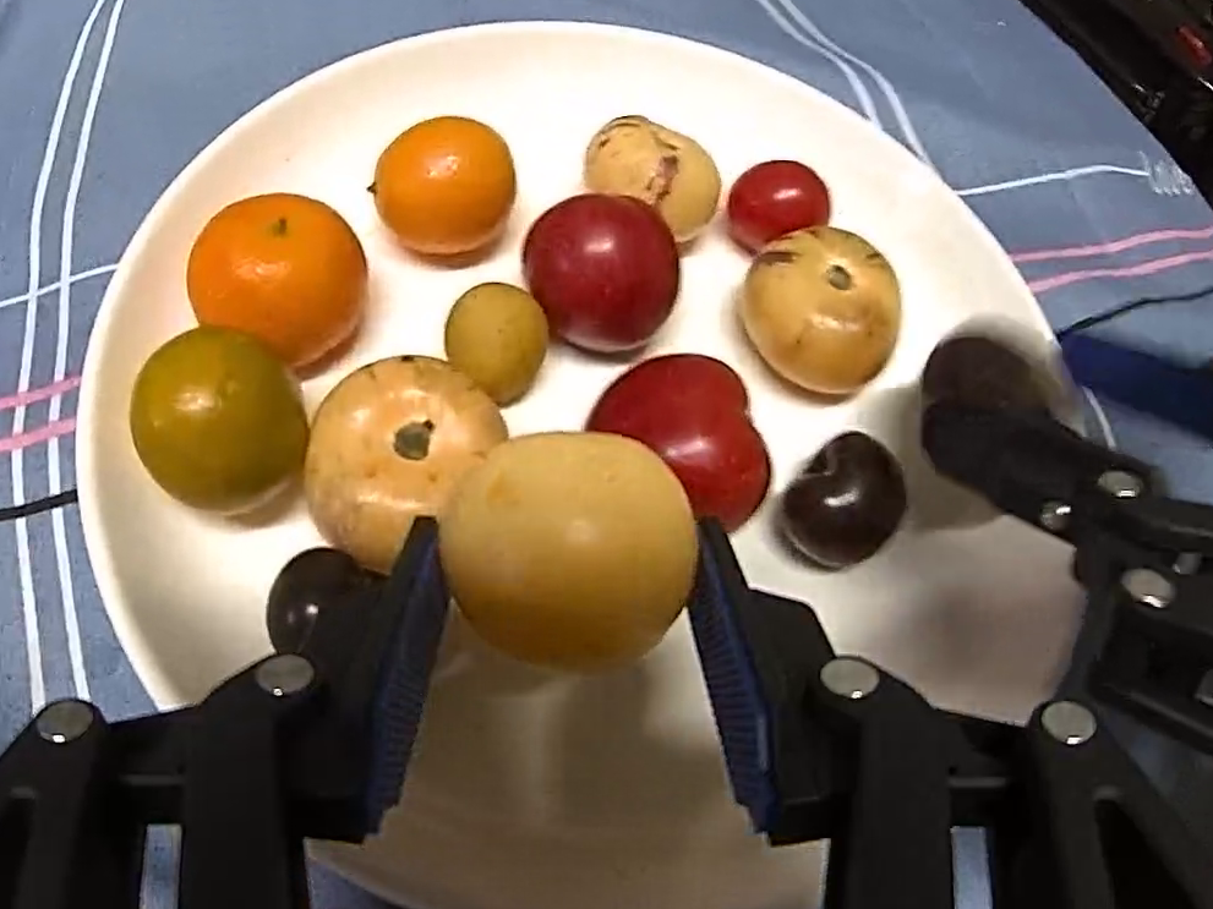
Q1. If the photo is rotated 180 degrees, on which side of the pale round fruit at pixel (566, 540) does the small red fruit at pixel (777, 197) appear, left or right?
A1. left

Q2. If this photo were rotated a quarter turn counterclockwise, would the pale round fruit at pixel (566, 540) end up above or below the small red fruit at pixel (777, 197)?
A2. below

